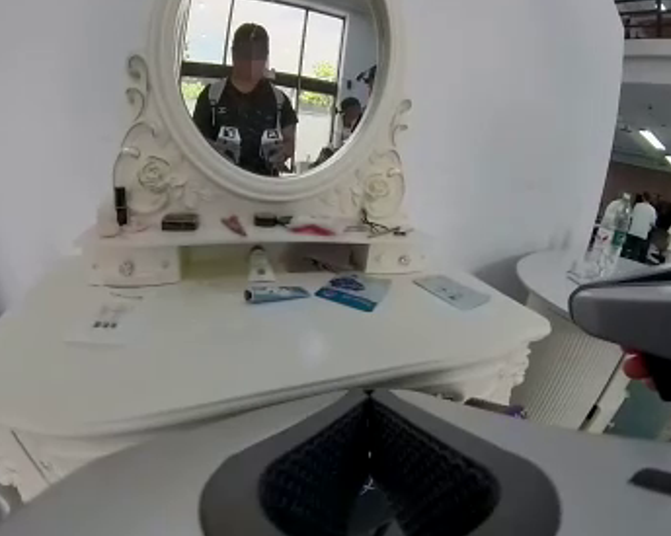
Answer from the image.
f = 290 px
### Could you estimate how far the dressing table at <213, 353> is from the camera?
368mm.

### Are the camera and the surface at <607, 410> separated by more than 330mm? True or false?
true

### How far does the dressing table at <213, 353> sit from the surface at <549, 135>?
1270mm

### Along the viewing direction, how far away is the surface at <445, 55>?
633mm from the camera.

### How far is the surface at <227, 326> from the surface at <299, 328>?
107mm

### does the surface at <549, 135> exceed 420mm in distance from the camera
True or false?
true

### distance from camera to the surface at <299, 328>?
The camera is 445mm from the surface at <299, 328>.

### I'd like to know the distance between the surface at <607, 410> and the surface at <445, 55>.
Close to 1138mm.

